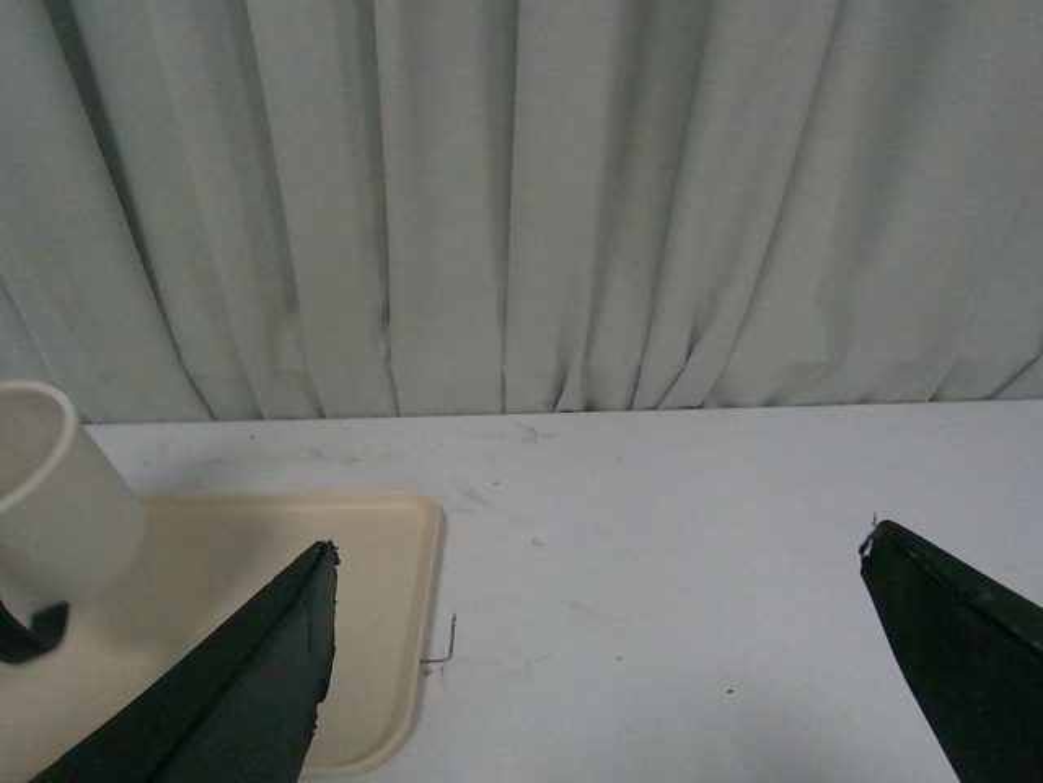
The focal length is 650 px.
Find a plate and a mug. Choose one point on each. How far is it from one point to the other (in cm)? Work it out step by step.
Plate: at (383, 563), depth ≈ 46.1 cm
Mug: at (49, 508), depth ≈ 28.8 cm
Gap in the image plane ≈ 13.2 cm
Depth gap = 46.1 - 28.8 = 17.3 cm
Distance = √(gap in the image plane² + depth gap²) = √(13.2² + 17.3²) = 21.8 cm
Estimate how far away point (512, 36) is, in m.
0.42
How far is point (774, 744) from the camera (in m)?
0.35
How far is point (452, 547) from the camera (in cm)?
47.7
